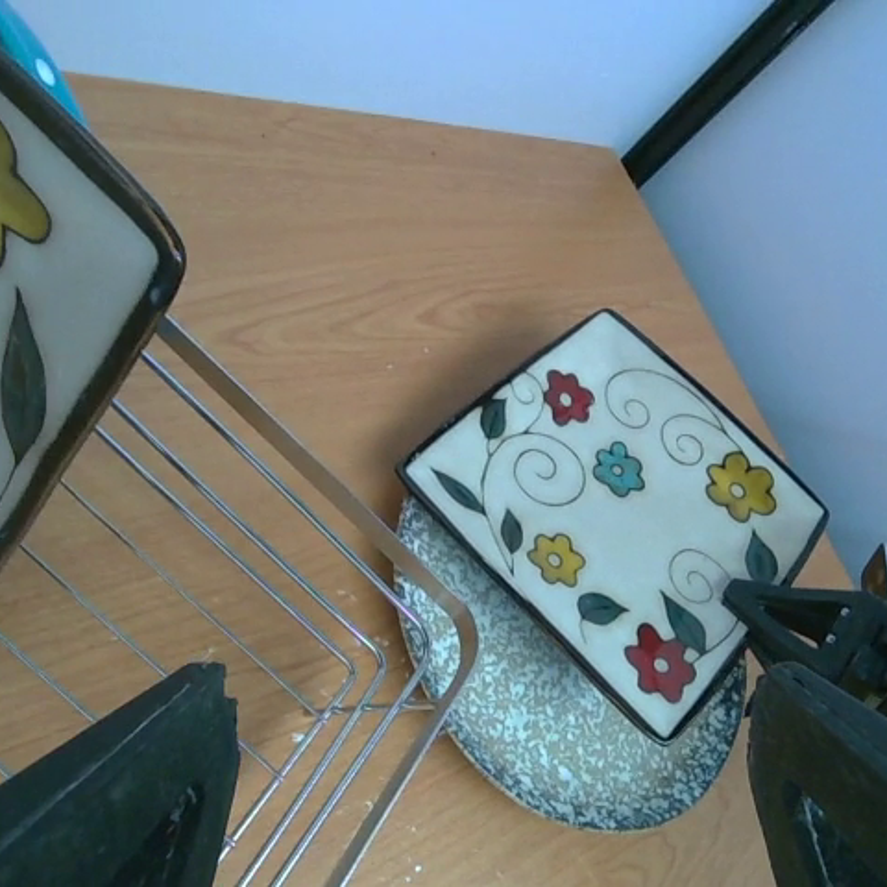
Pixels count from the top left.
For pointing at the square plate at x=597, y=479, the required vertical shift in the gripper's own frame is down.
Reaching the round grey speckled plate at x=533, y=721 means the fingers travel 2.4 cm to the right, 24.1 cm down and 23.4 cm forward.
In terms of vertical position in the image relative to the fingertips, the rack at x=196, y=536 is further up.
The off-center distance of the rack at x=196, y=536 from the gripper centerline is 14.7 cm to the left.
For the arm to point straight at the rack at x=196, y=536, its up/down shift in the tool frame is 12.0 cm down.
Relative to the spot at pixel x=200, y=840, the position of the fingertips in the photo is higher.
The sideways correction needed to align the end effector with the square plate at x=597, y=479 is 6.6 cm to the right.
